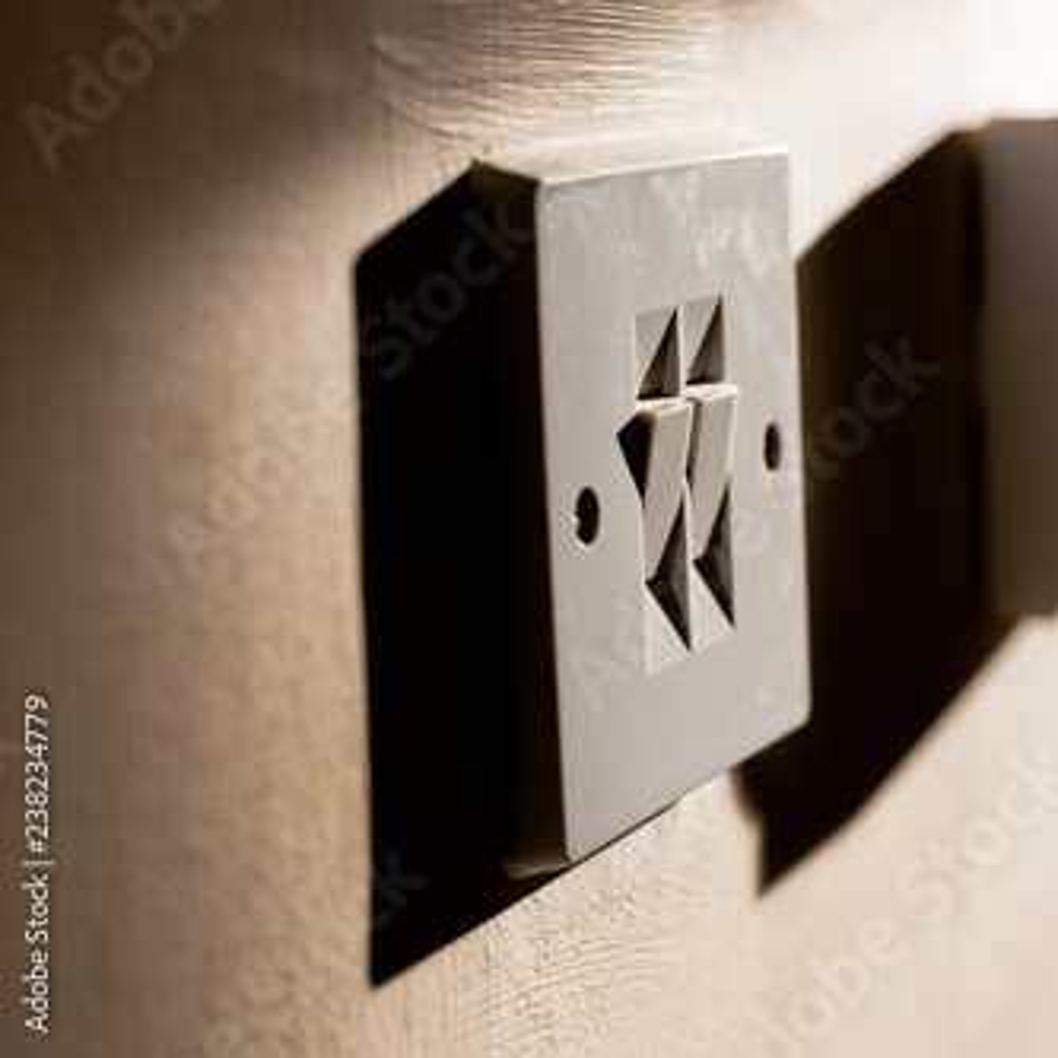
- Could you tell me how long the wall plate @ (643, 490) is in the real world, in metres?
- 0.086 m
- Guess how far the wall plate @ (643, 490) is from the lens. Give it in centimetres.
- 37.0 cm
